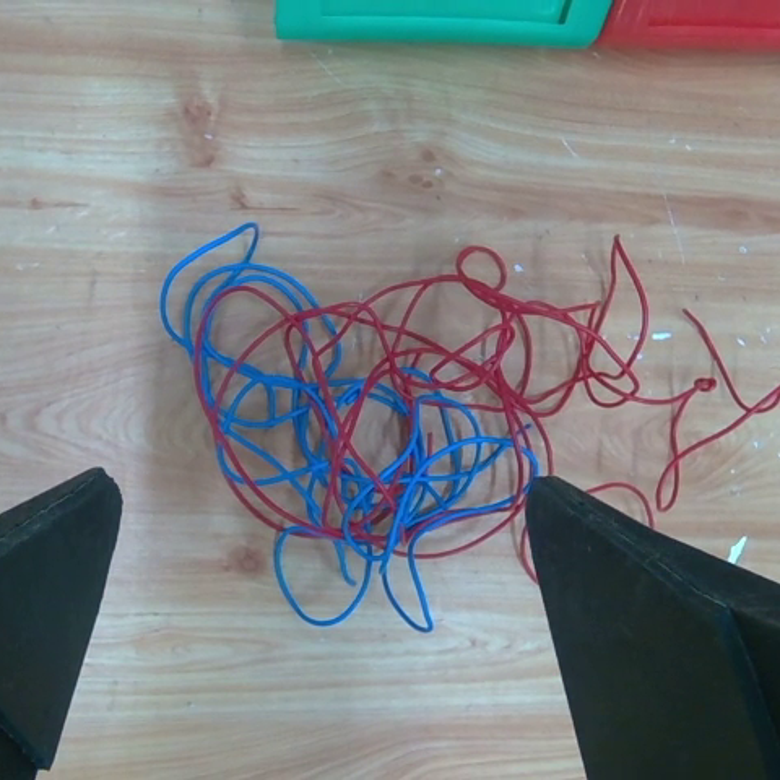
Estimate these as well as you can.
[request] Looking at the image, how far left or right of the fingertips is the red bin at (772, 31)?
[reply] 16.8 centimetres right.
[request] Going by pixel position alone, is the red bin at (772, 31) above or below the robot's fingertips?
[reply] Above.
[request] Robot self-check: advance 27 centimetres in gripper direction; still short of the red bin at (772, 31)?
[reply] No.
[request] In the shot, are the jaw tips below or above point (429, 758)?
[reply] Above.
